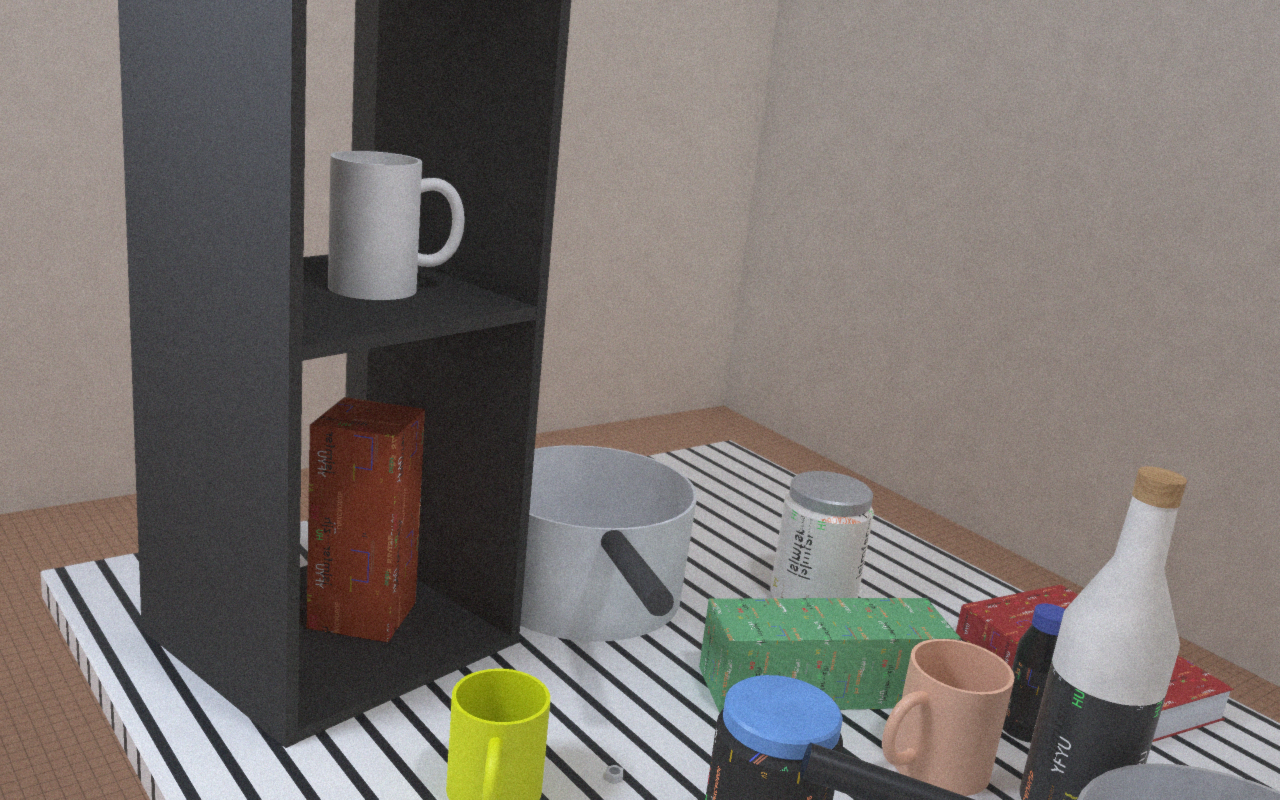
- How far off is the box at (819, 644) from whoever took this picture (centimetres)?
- 97.9cm
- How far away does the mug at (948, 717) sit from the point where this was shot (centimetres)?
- 89.0cm
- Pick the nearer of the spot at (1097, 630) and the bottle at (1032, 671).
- the spot at (1097, 630)
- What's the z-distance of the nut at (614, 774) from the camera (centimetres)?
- 88.0cm
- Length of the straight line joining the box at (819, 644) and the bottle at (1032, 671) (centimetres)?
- 17.8cm
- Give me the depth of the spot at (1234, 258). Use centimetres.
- 297.2cm
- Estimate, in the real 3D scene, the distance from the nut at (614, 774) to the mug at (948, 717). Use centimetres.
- 25.8cm
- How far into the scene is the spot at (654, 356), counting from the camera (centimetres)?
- 436.2cm
